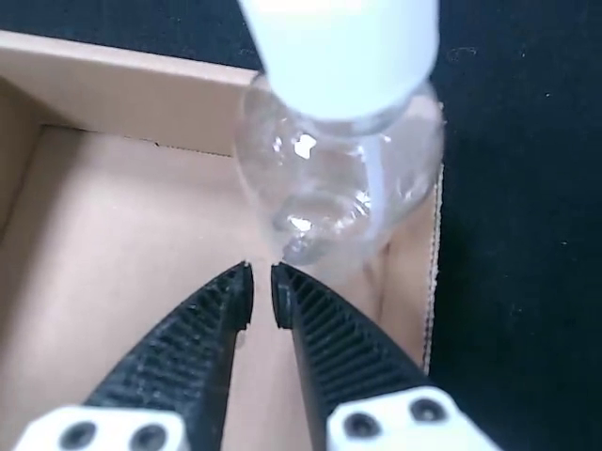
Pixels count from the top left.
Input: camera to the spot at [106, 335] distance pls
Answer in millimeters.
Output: 162 millimeters.
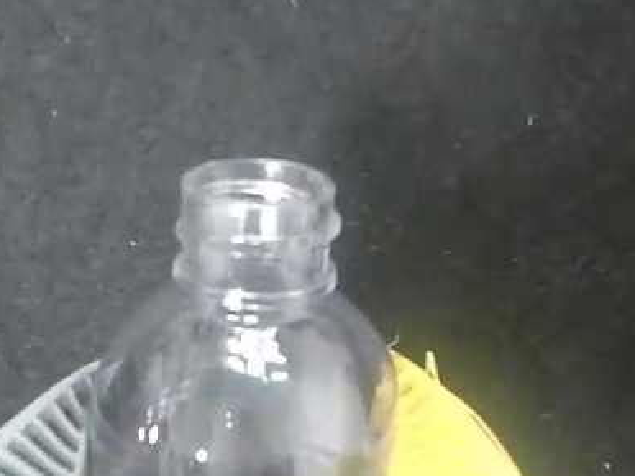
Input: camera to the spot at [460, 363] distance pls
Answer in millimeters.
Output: 148 millimeters.
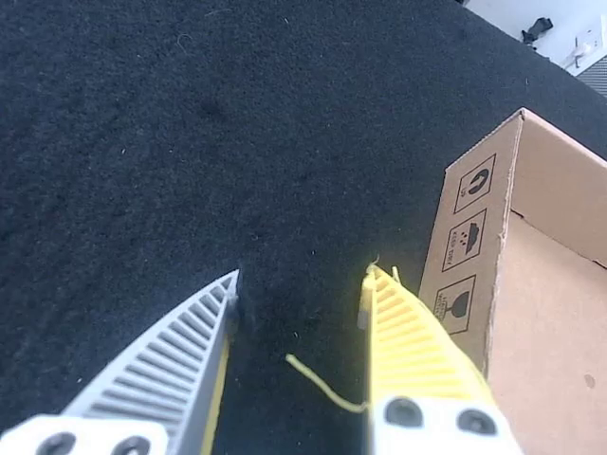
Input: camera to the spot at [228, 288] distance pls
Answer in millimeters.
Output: 125 millimeters.
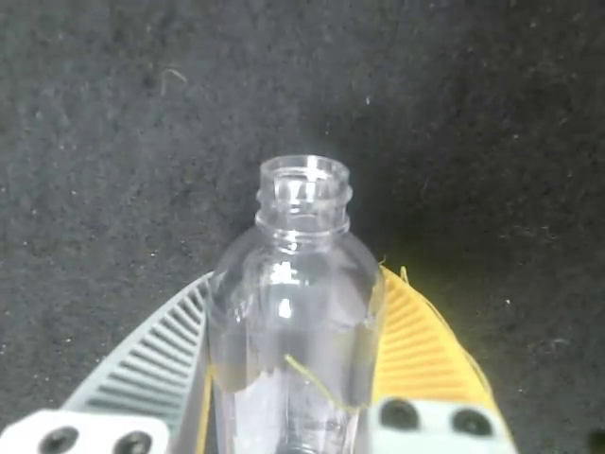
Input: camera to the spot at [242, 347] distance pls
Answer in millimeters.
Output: 99 millimeters.
